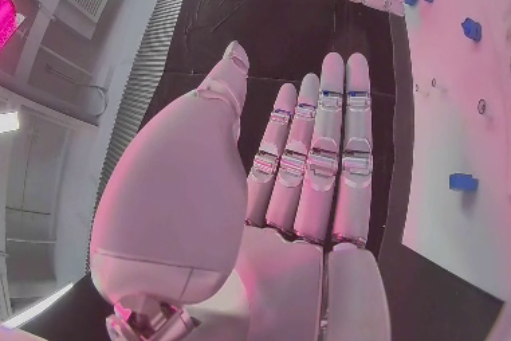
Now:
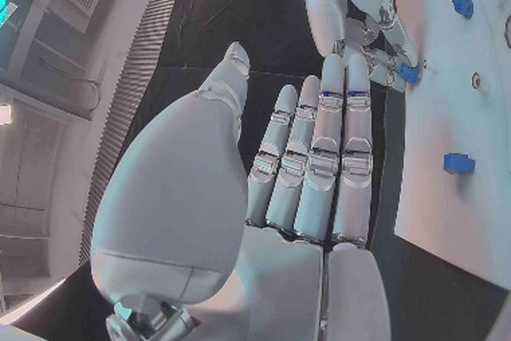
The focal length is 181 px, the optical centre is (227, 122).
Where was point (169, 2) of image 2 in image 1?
[174, 8]
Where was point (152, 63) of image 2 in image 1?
[158, 70]
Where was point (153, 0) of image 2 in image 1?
[158, 6]
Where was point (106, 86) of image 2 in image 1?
[113, 92]
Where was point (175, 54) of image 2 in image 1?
[181, 60]
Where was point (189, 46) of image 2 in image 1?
[196, 52]
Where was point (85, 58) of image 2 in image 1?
[91, 64]
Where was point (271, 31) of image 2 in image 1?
[277, 37]
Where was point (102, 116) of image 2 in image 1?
[109, 121]
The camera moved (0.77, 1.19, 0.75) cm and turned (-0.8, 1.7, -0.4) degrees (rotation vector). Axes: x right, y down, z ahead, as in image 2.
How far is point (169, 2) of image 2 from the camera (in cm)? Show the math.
In image 1: (174, 8)
Lens distortion: too large to triangulate
Estimated depth ≈ 135.3 cm
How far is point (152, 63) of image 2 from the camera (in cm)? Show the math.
In image 1: (158, 70)
Lens distortion: too large to triangulate
Estimated depth ≈ 123.8 cm
